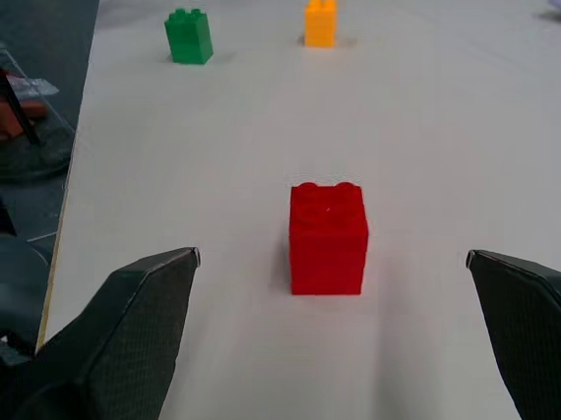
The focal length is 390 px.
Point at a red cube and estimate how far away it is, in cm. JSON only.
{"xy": [327, 237], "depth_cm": 14.4}
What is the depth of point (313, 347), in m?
0.148
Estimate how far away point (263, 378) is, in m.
0.138
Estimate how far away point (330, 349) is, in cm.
14.7
